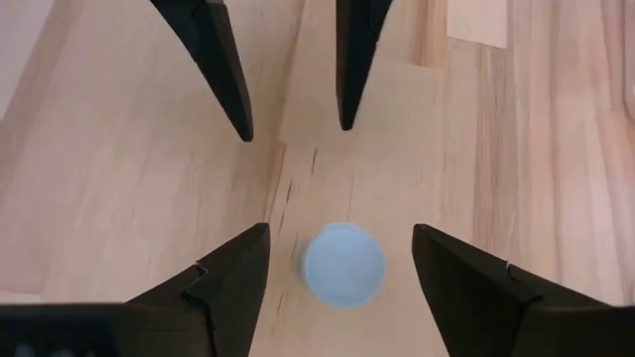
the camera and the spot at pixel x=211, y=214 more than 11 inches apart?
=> No
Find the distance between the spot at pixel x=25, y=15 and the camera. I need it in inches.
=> Maybe 6.8 inches.
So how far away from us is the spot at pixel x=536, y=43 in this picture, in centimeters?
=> I'd say 20.9 centimeters.
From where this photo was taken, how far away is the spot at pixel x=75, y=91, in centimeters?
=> The camera is 16.6 centimeters from the spot at pixel x=75, y=91.
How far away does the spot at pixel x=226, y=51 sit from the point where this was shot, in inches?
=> Somewhere near 4.3 inches.
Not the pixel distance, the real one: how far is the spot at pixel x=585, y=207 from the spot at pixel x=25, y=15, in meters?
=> They're about 0.331 meters apart.
